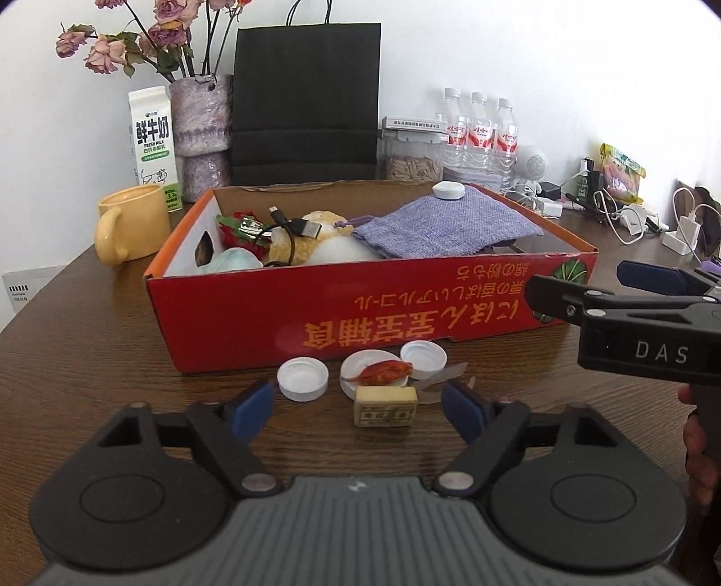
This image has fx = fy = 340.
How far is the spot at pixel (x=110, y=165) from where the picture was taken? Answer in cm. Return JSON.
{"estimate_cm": 57.7}
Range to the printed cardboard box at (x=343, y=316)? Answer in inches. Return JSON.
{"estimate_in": 7.7}
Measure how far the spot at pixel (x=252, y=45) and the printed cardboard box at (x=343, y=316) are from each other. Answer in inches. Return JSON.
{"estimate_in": 21.0}
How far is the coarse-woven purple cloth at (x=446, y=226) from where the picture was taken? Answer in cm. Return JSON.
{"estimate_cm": 23.4}
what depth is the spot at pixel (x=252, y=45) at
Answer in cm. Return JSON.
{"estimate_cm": 43.2}
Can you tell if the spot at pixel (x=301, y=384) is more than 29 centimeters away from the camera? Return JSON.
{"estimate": false}
